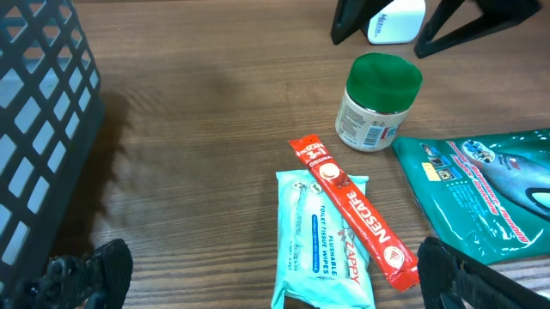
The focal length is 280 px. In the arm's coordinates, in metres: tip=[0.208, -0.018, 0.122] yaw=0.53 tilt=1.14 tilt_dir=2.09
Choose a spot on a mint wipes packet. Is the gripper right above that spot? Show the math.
Mint wipes packet: pixel (323, 278)
Where the gripper would land: below the picture
Error right in the picture ≈ 0.036 m
Error up in the picture ≈ 0.020 m
Picture right, in the arm's axes = (cos(yaw), sin(yaw)) = (cos(0.53), sin(0.53)) = (0.863, 0.506)
Picture up, in the arm's axes = (-sin(yaw), cos(yaw)) = (-0.506, 0.863)
Move = error right × picture right + error up × picture up = 0.036 × (0.863, 0.506) + 0.020 × (-0.506, 0.863) = (0.021, 0.035) m
Target = tip + move = (0.208, -0.018) + (0.021, 0.035) = (0.229, 0.017) m
Distance to move = √(0.021² + 0.035²) = 0.041 m
Lined up (within 0.02 m)? 0.041 ≥ 0.02, so no
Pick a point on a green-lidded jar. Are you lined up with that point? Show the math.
Green-lidded jar: pixel (384, 78)
Where the gripper would land: below the picture
Error right in the picture ≈ 0.101 m
Error up in the picture ≈ 0.182 m
Picture right, in the arm's axes = (cos(yaw), sin(yaw)) = (cos(0.53), sin(0.53)) = (0.863, 0.506)
Picture up, in the arm's axes = (-sin(yaw), cos(yaw)) = (-0.506, 0.863)
Move = error right × picture right + error up × picture up = 0.101 × (0.863, 0.506) + 0.182 × (-0.506, 0.863) = (-0.005, 0.208) m
Target = tip + move = (0.208, -0.018) + (-0.005, 0.208) = (0.203, 0.190) m
Distance to move = √((-0.005)² + 0.208²) = 0.208 m
Lined up (within 0.02 m)? 0.208 ≥ 0.02, so no
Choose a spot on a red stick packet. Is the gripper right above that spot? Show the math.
Red stick packet: pixel (394, 257)
Where the gripper would land: below the picture
Error right in the picture ≈ 0.089 m
Error up in the picture ≈ 0.035 m
Picture right, in the arm's axes = (cos(yaw), sin(yaw)) = (cos(0.53), sin(0.53)) = (0.863, 0.506)
Picture up, in the arm's axes = (-sin(yaw), cos(yaw)) = (-0.506, 0.863)
Move = error right × picture right + error up × picture up = 0.089 × (0.863, 0.506) + 0.035 × (-0.506, 0.863) = (0.059, 0.075) m
Target = tip + move = (0.208, -0.018) + (0.059, 0.075) = (0.267, 0.057) m
Distance to move = √(0.059² + 0.075²) = 0.095 m
Lined up (within 0.02 m)? 0.095 ≥ 0.02, so no
